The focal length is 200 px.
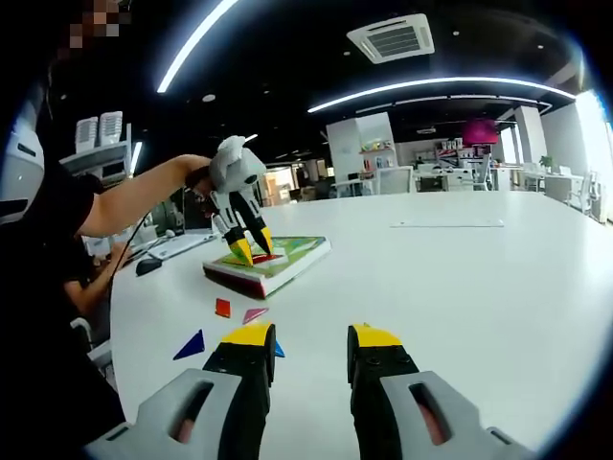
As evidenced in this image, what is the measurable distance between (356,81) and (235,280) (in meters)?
3.899

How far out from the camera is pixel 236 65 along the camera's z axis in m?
1.955

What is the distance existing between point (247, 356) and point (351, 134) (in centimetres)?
508.8

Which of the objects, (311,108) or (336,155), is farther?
(336,155)

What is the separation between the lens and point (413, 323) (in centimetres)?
16.7

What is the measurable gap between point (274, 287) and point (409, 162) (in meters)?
5.637

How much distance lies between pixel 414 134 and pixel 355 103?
189.6cm

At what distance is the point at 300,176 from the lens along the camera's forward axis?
16.948 feet

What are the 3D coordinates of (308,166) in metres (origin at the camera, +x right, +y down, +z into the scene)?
(-0.032, -1.734, 5.151)

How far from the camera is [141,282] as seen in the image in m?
0.410

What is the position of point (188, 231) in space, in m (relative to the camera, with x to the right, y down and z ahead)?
(-0.639, -0.003, 0.927)

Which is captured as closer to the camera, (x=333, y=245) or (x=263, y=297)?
(x=263, y=297)

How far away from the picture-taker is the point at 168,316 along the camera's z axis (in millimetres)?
243

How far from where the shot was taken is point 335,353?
15.8 cm

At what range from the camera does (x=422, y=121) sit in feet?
14.357

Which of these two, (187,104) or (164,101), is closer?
(164,101)

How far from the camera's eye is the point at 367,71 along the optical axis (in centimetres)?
249.5

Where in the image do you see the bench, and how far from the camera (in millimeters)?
(479, 278), 192 millimeters
